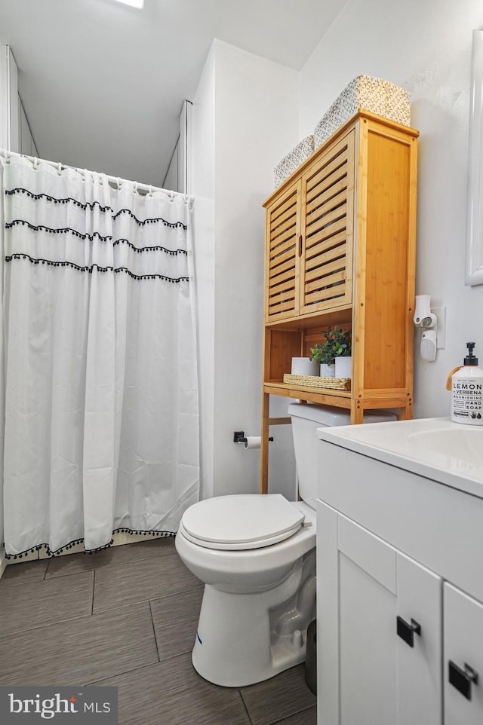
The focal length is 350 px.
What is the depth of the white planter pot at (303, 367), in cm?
142.0
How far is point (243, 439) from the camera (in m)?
1.758
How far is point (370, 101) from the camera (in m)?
1.107
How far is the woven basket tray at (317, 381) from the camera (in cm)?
122.0
